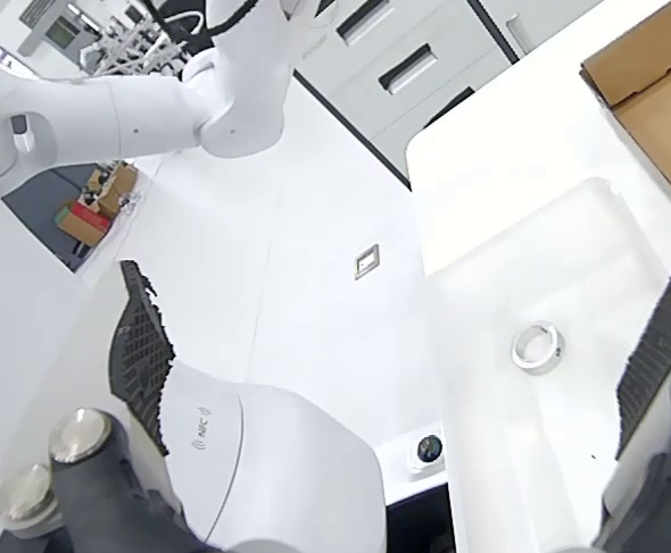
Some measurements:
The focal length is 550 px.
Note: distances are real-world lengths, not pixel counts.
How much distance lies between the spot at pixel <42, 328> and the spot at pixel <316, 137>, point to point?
Around 3248 mm
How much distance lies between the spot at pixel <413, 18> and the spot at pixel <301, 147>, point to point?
Around 2676 mm
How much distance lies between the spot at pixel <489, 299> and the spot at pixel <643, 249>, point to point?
Around 153 mm
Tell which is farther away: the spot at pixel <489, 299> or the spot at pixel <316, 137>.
The spot at pixel <316, 137>
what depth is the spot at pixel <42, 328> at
Around 424 mm
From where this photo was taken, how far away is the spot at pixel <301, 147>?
Around 3633 mm
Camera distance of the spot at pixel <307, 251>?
Around 2753 mm
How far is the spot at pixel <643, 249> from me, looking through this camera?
Around 464 mm
